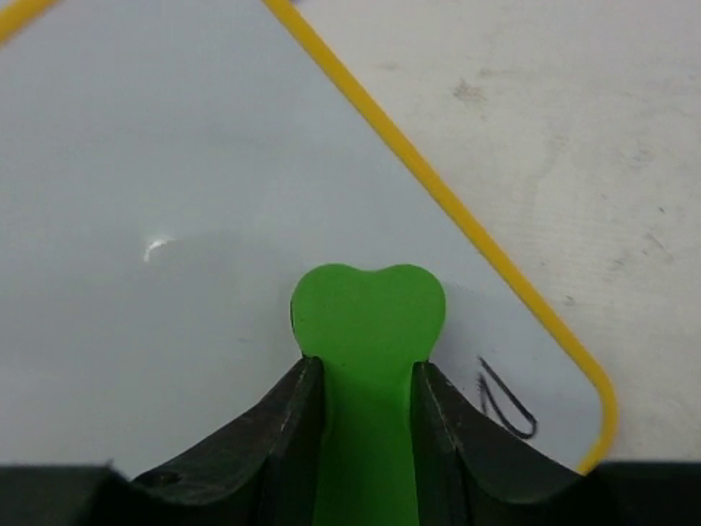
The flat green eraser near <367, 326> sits 0.143 m from the camera.
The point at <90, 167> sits 0.140 m from the camera.
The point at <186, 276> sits 0.144 m from the camera.
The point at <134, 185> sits 0.142 m from the camera.
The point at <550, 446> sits 0.161 m from the camera.
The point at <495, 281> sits 0.159 m from the camera.
